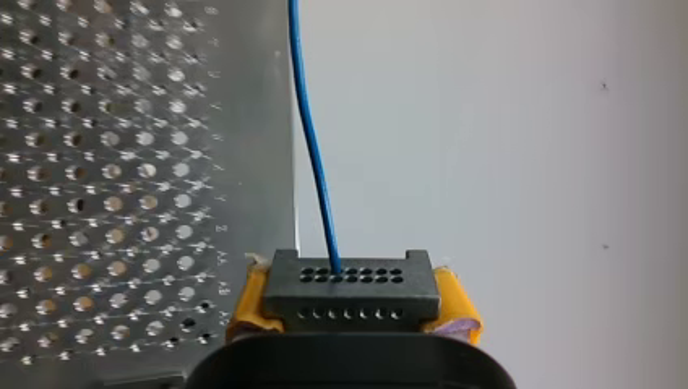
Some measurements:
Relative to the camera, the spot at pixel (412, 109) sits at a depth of 354 millimetres.
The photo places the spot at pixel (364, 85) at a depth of 344 millimetres.
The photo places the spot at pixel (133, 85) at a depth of 303 millimetres.
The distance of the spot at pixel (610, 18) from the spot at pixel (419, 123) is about 192 millimetres.
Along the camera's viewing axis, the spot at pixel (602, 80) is 397 millimetres out.
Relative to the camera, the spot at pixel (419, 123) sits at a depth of 356 millimetres.
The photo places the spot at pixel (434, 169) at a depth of 360 millimetres.
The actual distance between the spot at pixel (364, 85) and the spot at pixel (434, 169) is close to 80 millimetres.
